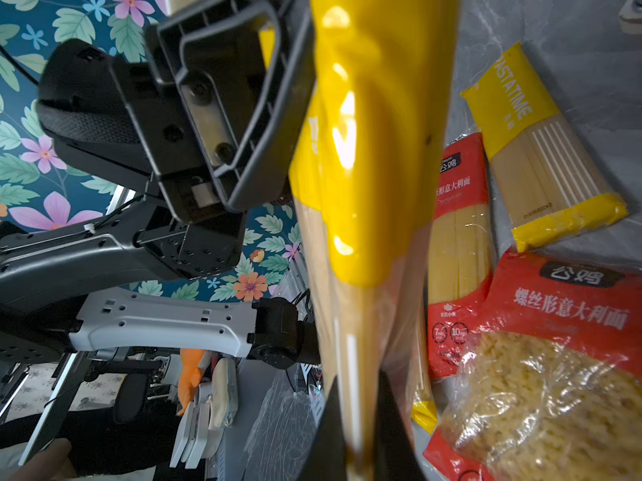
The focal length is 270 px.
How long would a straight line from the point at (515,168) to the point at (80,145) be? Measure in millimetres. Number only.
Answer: 380
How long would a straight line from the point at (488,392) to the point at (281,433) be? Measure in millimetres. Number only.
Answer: 450
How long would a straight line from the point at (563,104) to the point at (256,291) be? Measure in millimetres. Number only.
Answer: 746
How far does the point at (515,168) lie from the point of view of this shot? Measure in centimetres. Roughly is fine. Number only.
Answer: 29
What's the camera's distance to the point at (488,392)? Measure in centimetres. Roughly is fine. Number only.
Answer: 21
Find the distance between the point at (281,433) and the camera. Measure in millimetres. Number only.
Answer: 536
